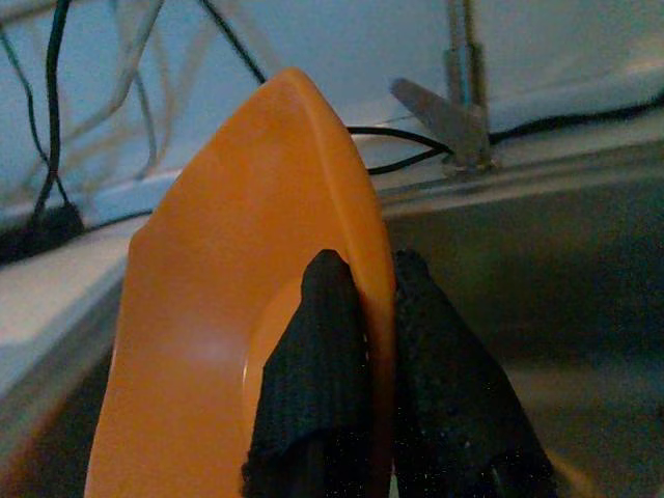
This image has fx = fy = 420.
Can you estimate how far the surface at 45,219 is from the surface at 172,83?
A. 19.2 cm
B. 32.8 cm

A

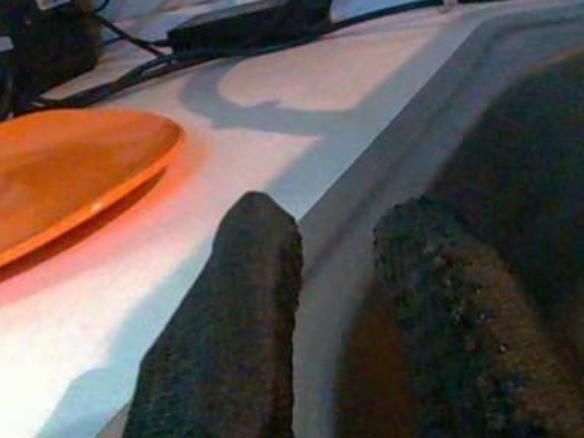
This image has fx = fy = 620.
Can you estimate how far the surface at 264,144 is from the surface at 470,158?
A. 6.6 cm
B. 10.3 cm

B

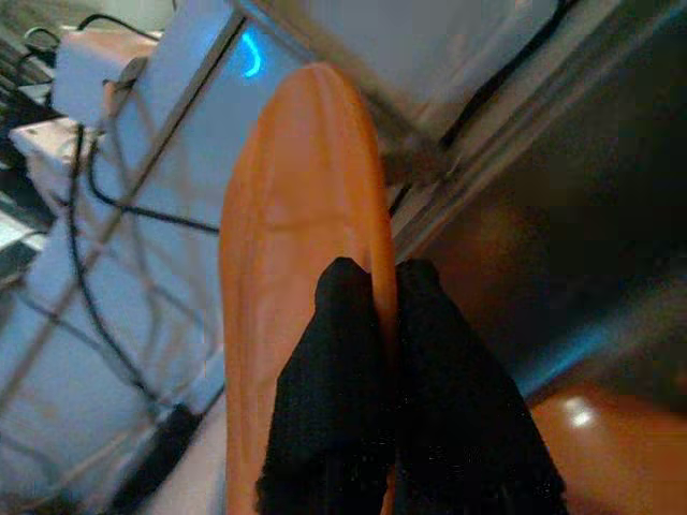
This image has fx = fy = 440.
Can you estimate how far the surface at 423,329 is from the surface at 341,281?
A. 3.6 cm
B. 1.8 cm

B

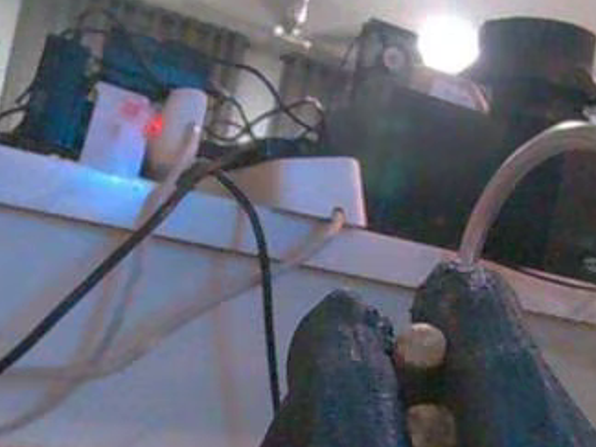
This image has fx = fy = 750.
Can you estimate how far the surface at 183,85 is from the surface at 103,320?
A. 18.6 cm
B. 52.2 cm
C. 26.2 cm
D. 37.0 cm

A

